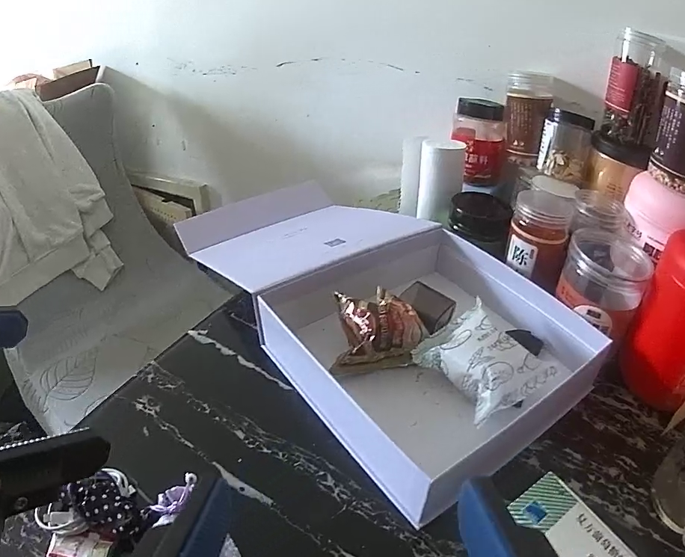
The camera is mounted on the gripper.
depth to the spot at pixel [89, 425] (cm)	35
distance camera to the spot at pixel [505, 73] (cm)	54
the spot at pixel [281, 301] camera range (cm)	42
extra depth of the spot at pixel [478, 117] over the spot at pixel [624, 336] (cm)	16
